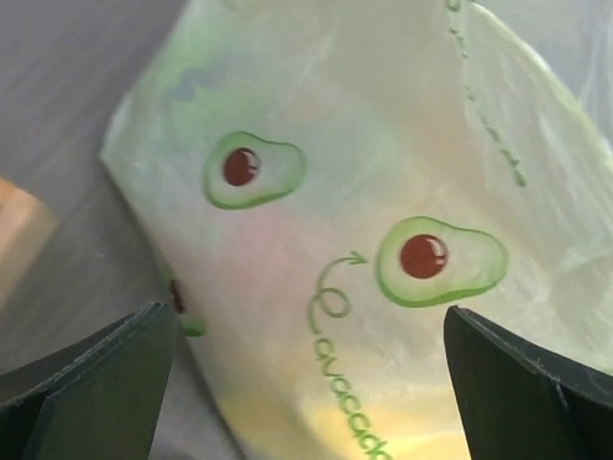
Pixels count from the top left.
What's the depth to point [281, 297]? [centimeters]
Roughly 23.3cm.
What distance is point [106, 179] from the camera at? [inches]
Roughly 13.7in.
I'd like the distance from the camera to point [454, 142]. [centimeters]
Roughly 20.5cm.
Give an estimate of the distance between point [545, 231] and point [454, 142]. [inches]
Roughly 2.0in.
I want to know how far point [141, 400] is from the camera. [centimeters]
Roughly 11.9cm.
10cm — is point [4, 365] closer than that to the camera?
No.
